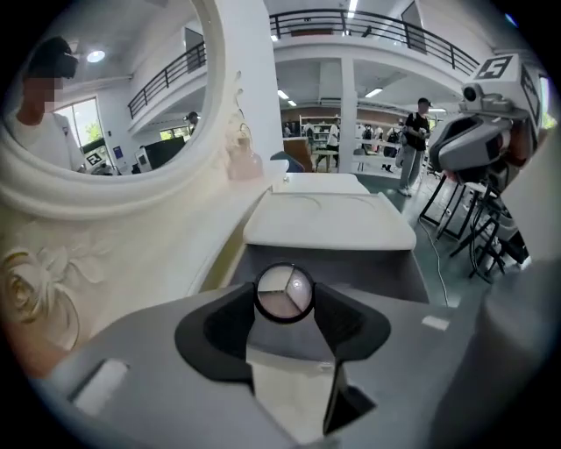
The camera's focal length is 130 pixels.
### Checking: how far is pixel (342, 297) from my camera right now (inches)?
2.6 in.

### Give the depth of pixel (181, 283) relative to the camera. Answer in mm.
113 mm.

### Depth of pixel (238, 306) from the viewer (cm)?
7.0 cm.

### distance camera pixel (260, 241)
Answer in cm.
17.9 cm.

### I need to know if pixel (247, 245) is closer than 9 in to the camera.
Yes.

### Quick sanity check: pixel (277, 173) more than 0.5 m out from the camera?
No.

